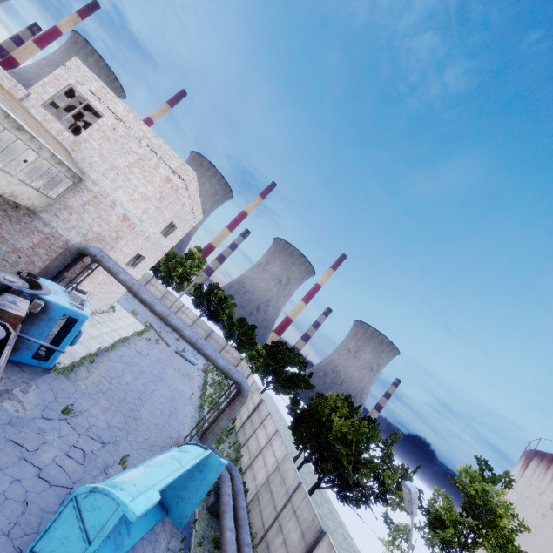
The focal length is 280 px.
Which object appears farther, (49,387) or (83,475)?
(49,387)

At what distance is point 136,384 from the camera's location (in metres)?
18.3

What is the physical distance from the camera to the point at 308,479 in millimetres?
29929

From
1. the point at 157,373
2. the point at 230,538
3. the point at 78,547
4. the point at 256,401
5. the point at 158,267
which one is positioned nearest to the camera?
the point at 78,547

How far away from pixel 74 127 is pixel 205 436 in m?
22.7

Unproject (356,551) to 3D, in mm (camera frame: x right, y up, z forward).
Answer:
(6689, -22992, 23202)

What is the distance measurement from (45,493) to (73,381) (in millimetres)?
6267

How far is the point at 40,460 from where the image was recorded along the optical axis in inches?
357

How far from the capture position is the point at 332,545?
10.6 meters

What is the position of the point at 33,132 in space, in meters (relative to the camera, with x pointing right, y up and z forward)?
(-10.19, 6.02, 11.72)

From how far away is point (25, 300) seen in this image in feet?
32.6

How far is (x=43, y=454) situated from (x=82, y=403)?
12.1 feet

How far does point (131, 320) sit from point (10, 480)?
22.5 m

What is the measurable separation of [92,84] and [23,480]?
19865 millimetres

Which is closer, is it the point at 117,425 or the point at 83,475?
the point at 83,475

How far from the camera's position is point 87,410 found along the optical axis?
41.8 ft

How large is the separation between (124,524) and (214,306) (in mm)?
39175

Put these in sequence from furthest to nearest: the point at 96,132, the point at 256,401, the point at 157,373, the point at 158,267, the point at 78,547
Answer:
the point at 158,267 → the point at 256,401 → the point at 157,373 → the point at 96,132 → the point at 78,547

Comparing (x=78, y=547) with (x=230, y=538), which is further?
(x=230, y=538)

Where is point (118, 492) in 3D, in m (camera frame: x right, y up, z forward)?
(-3.77, -5.17, 6.66)

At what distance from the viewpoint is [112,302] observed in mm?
25377

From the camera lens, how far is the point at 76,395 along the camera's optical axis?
13.0 metres

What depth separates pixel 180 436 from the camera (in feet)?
51.7
